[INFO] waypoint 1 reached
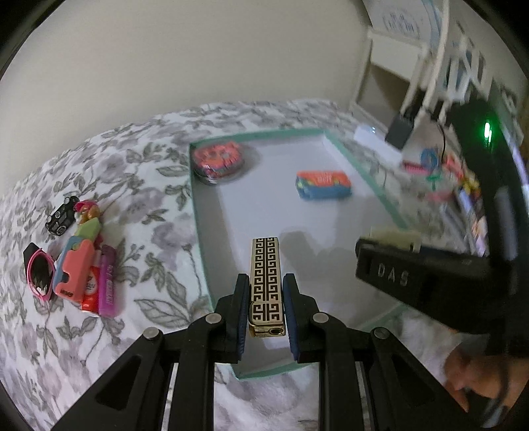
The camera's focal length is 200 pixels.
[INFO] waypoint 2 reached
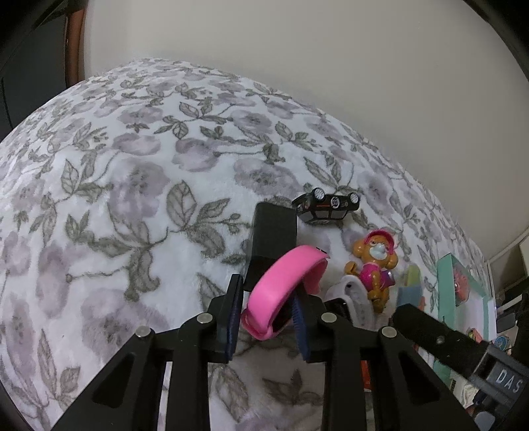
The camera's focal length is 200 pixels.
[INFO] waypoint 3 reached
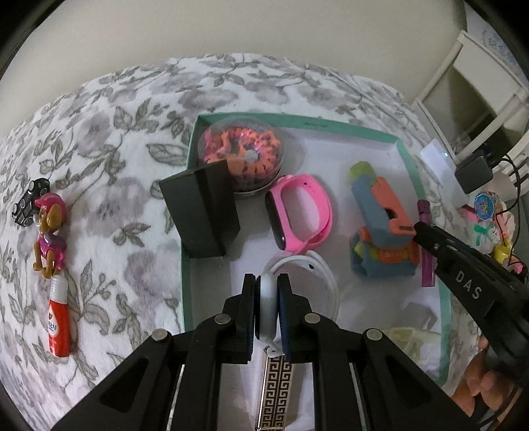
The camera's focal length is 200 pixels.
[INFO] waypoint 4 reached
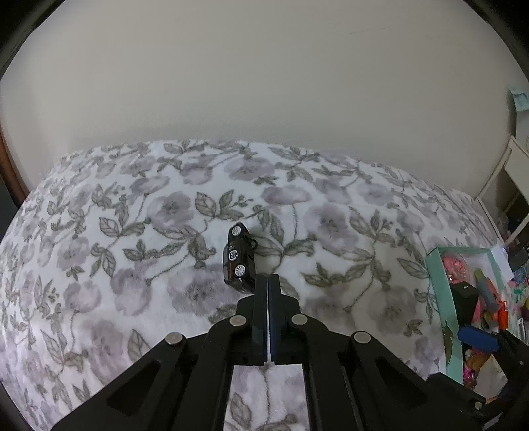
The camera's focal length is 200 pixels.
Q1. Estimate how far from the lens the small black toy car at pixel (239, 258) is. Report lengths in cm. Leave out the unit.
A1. 17.8

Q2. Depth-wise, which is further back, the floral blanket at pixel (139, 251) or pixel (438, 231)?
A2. pixel (438, 231)

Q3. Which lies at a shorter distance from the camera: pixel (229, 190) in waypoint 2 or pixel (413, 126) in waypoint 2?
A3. pixel (229, 190) in waypoint 2

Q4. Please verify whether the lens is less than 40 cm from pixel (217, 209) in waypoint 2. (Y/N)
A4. Y

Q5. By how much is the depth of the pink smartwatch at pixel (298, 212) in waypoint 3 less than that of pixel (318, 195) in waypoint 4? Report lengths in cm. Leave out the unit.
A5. 12.0

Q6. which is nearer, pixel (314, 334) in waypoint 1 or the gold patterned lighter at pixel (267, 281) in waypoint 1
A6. pixel (314, 334) in waypoint 1

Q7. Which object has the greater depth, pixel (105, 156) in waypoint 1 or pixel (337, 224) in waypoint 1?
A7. pixel (105, 156) in waypoint 1

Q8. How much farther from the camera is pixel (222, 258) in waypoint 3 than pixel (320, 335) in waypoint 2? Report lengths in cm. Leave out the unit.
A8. 7.2

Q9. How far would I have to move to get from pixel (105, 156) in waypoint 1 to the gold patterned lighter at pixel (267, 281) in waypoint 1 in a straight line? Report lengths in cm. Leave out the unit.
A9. 40.2

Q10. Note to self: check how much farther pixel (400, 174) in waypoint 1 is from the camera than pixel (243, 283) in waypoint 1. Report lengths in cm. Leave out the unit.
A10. 20.7

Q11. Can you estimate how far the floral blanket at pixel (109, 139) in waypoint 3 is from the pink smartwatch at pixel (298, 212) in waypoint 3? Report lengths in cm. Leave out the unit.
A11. 22.4

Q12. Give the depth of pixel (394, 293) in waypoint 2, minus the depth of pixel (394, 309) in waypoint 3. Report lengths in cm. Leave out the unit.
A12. 3.5

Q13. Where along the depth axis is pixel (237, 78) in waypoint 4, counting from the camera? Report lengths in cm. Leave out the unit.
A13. 29.3

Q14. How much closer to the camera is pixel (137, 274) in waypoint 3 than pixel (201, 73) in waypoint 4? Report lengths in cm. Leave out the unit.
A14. 15.3

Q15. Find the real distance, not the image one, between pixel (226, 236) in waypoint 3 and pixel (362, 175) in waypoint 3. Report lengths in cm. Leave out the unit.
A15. 12.7

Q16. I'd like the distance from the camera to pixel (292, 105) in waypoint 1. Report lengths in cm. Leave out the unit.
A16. 43.1

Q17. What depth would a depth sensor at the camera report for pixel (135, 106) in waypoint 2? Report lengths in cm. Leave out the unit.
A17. 22.6

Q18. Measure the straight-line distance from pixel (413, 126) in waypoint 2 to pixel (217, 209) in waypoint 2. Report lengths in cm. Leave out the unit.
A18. 44.6

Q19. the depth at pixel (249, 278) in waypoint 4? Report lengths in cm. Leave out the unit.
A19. 17.1

